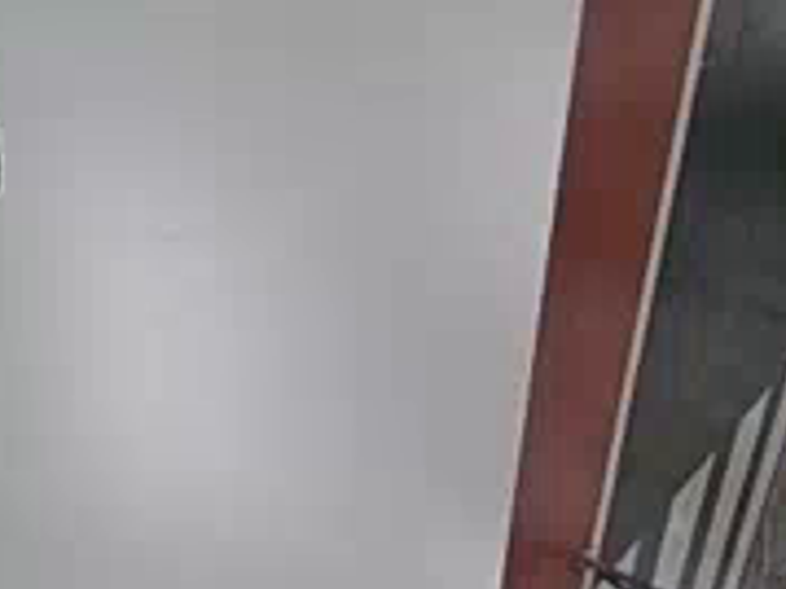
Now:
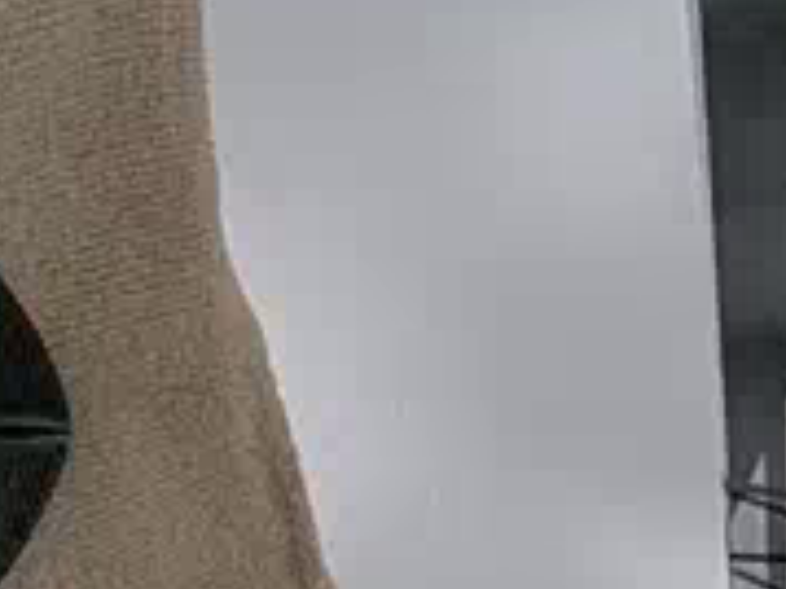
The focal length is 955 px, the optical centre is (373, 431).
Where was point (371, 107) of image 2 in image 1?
[166, 403]
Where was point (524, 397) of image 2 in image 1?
out of view
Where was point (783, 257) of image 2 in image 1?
[708, 364]
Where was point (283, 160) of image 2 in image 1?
[67, 453]
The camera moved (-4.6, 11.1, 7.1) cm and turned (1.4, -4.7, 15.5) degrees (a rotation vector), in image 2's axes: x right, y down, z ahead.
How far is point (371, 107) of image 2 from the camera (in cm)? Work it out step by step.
Match in image 1: (166, 403)
Lens distortion: small
Corrected for the turn = (166, 403) rotated by (-1.4, 4.7, -15.5) degrees = (249, 471)
Shift in y = 471 − 107 = 364 px
Pixels from centre = 471 − 431 = 40 px
Depth = (focal length × move down − pixels from centre × move ahead) ÷ shift = (955 × 11.1 − 40 × 7.1) ÷ 364 = (10600.5 − 284) ÷ 364 = 10316.5 ÷ 364 = 28.3 cm
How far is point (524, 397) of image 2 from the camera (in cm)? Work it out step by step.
Match in image 1: out of view, so can't triangulate
Depth by eye ≈ 38.6 cm
